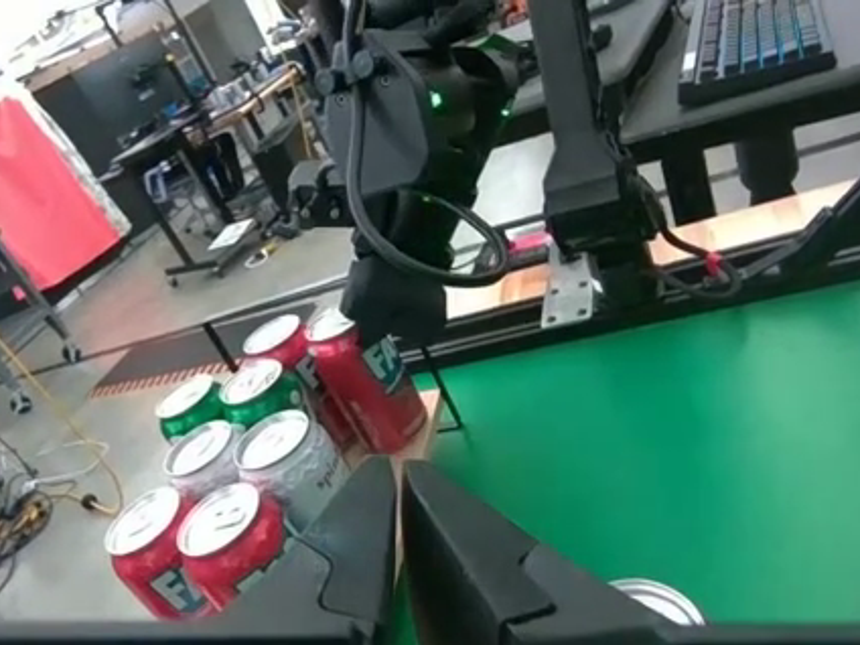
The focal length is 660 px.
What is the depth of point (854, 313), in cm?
50.9
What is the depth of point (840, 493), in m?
0.399
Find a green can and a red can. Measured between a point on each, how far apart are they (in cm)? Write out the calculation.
Green can: at (260, 392), depth ≈ 48.1 cm
Red can: at (364, 374), depth ≈ 51.4 cm
Gap across the image ≈ 7.8 cm
Depth gap = 51.4 - 48.1 = 3.3 cm
Total distance = √(gap across the image² + depth gap²) = √(7.8² + 3.3²) = 8.5 cm
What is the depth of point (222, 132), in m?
4.400
